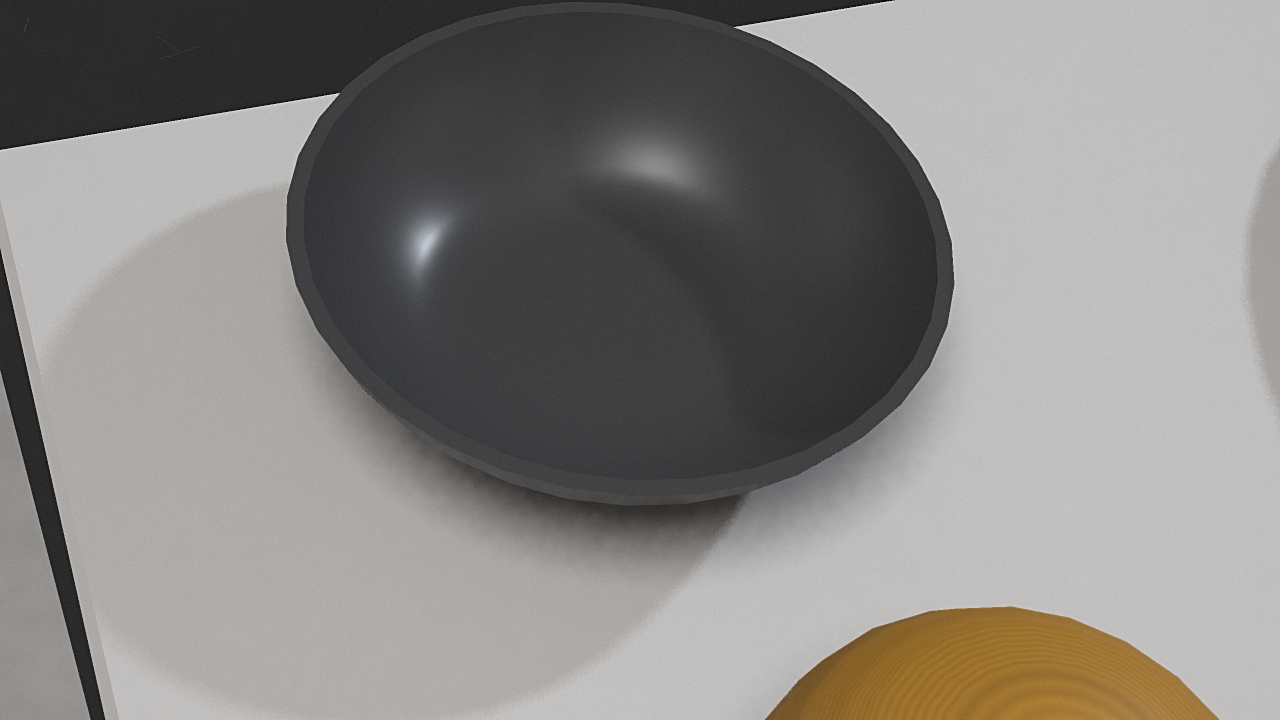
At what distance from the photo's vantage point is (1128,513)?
1.058 ft

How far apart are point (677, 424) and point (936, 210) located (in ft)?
0.203

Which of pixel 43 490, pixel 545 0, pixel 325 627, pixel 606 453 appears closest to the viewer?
pixel 325 627

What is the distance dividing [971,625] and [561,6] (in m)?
0.167

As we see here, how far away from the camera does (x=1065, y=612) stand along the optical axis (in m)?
0.307

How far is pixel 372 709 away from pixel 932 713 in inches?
4.02

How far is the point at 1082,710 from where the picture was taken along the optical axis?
21.6 cm

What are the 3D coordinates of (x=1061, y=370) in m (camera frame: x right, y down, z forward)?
(0.083, 0.002, 0.343)

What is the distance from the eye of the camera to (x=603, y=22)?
13.66 inches

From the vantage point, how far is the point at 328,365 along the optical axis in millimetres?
322

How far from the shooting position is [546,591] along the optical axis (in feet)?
0.975

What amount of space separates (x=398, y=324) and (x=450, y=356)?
0.037 feet

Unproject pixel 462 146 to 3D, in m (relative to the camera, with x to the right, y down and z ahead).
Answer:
(-0.035, -0.042, 0.343)

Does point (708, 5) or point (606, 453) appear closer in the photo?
point (606, 453)

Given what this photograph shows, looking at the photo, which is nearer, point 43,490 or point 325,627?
point 325,627

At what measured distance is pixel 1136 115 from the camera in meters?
0.394

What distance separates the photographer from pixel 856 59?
1.294 ft
